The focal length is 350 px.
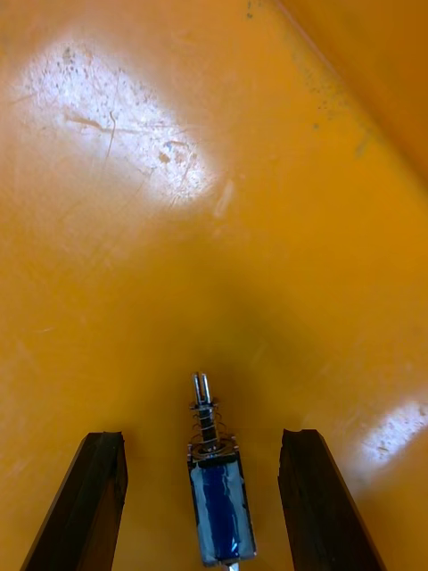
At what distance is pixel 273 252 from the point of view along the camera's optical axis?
11.1cm

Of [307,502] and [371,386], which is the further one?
[371,386]

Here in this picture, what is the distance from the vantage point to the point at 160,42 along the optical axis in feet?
0.339

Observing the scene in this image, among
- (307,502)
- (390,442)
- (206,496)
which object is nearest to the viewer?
(307,502)

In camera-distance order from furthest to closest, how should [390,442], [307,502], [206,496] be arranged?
[390,442], [206,496], [307,502]

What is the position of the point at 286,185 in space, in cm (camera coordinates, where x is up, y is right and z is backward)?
(2.9, 2.5, -11.0)

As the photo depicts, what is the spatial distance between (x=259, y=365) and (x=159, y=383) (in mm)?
33

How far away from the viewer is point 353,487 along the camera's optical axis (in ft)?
0.389

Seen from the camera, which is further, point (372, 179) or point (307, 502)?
point (372, 179)

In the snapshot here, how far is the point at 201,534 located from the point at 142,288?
0.238 feet

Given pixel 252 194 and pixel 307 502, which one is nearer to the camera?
pixel 307 502

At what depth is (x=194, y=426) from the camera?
112 millimetres

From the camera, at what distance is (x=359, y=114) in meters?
0.110

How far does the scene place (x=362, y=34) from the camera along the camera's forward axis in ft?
0.306

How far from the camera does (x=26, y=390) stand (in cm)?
10.7

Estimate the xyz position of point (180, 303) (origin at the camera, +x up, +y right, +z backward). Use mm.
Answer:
(-8, -8, -109)

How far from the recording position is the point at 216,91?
0.106 metres

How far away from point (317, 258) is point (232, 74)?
0.062m

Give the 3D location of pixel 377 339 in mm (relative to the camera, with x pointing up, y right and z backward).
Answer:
(-21, 57, -115)

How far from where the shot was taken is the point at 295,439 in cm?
9.6

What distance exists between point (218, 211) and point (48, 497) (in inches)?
4.14

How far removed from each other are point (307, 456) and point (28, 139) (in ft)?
0.385
